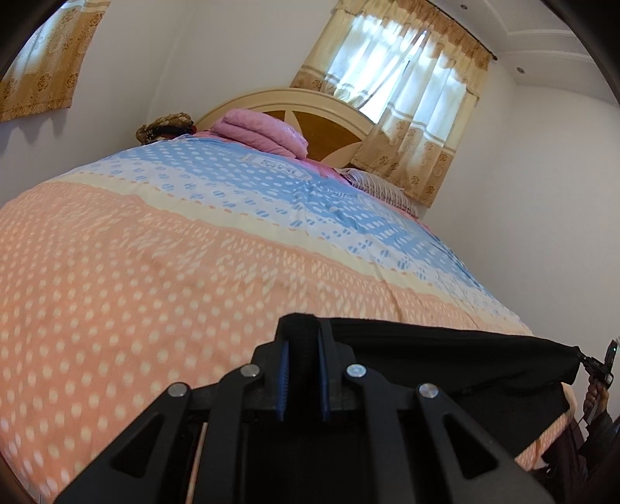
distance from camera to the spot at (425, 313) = 39.8 cm
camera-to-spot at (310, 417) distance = 9.9 cm
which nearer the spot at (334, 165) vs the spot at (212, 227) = the spot at (212, 227)
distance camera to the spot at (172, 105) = 137.4 cm
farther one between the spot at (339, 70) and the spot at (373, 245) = the spot at (339, 70)
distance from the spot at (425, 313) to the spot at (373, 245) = 24.5 cm
